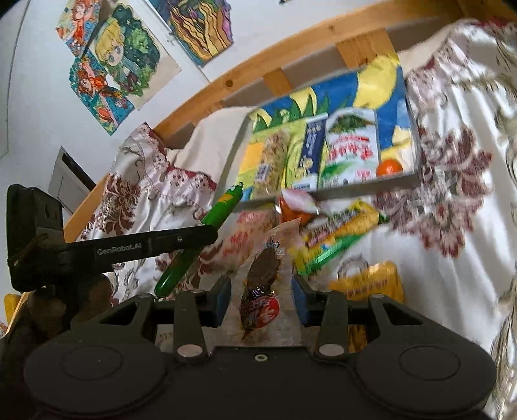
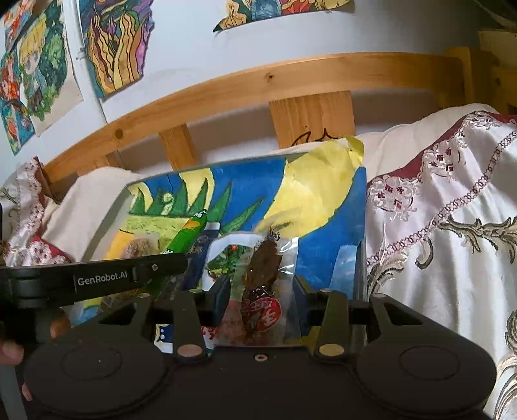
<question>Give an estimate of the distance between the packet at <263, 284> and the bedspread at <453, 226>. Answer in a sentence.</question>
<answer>The Euclidean distance from the packet at <263, 284> to the bedspread at <453, 226> measures 15.3 cm.</answer>
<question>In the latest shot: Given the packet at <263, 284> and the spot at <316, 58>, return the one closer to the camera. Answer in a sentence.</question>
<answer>In the comparison between the packet at <263, 284> and the spot at <316, 58>, the closer to the camera is the packet at <263, 284>.</answer>
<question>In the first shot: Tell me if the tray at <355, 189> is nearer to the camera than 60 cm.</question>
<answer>yes</answer>
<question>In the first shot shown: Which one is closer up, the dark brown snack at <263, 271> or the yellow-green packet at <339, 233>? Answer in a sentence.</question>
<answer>Comparing the dark brown snack at <263, 271> and the yellow-green packet at <339, 233>, the smaller distance from the camera belongs to the dark brown snack.</answer>
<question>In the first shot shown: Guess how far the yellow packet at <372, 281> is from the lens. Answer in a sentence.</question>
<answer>The camera is separated from the yellow packet at <372, 281> by 17.6 cm.</answer>
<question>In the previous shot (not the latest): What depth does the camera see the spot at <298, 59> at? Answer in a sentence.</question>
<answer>Seen from the camera, the spot at <298, 59> lies at a depth of 45.2 cm.</answer>
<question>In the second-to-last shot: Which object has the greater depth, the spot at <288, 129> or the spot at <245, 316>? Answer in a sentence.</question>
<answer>Given the spot at <288, 129> and the spot at <245, 316>, the farther one from the lens is the spot at <288, 129>.</answer>
